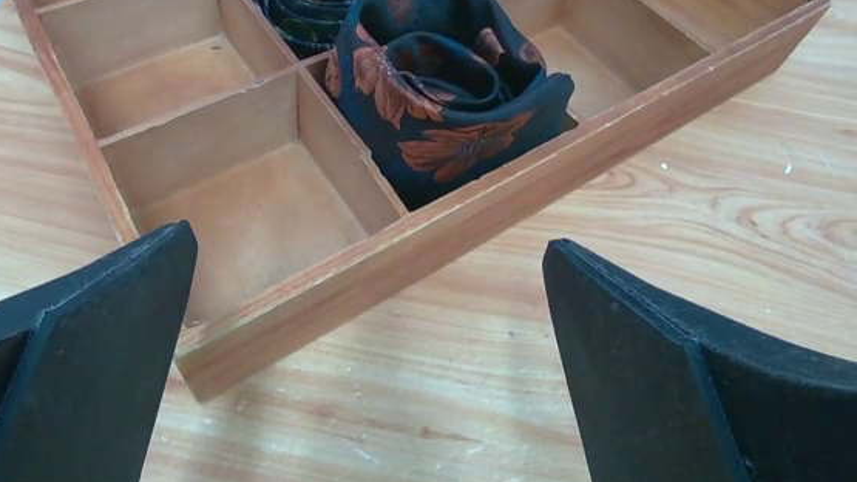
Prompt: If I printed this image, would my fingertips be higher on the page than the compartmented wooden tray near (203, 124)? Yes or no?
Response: No.

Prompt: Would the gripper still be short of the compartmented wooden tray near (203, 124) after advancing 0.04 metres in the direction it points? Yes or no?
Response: Yes.

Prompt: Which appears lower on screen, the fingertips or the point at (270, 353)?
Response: The point at (270, 353).

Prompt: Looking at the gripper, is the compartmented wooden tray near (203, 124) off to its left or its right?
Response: Left.

